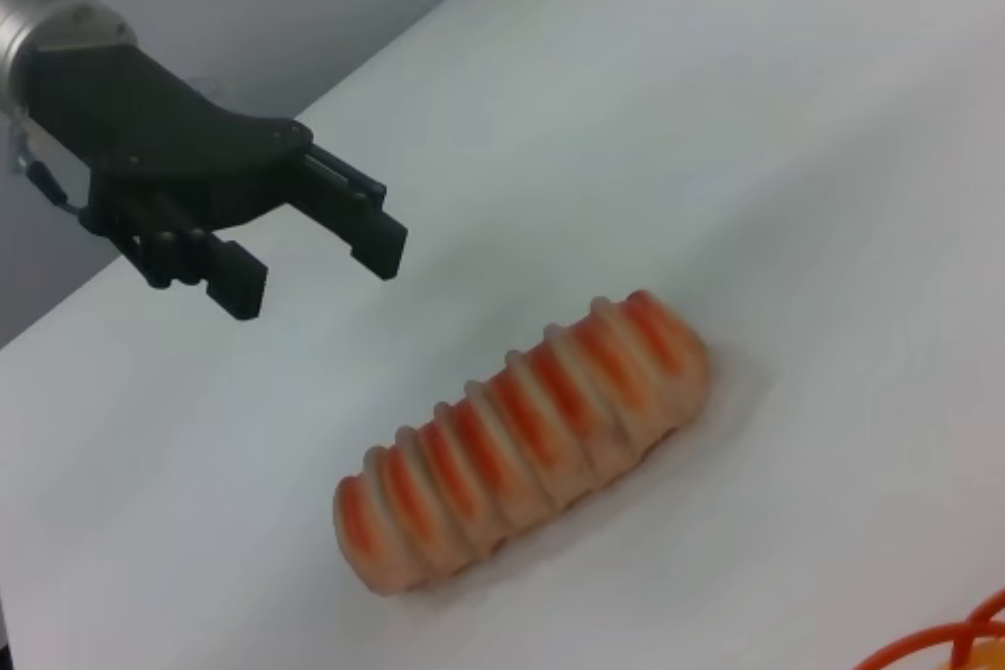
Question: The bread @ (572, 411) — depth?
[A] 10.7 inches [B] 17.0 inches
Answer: B

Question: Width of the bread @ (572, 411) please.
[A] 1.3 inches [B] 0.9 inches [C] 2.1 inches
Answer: C

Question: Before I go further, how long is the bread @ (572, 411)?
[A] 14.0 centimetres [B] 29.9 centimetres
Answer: A

